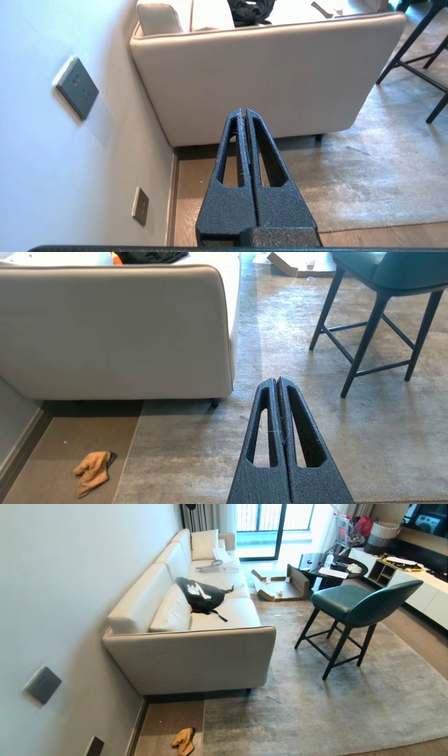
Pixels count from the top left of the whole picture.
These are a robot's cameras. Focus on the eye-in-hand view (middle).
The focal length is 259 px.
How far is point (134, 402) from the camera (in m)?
1.228
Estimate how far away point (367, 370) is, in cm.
117.2
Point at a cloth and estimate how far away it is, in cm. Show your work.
Location: (92, 472)
Edges: (84, 457), (102, 483)
Span in pixels = sqrt((102 - 84)^2 + (483 - 457)^2) = 32 px
Actual span: about 12.7 cm
Distance from the camera = focal length * actual span / span in pixels = 259 * 12.7 / 32 = 102.8 cm
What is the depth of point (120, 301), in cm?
71.3
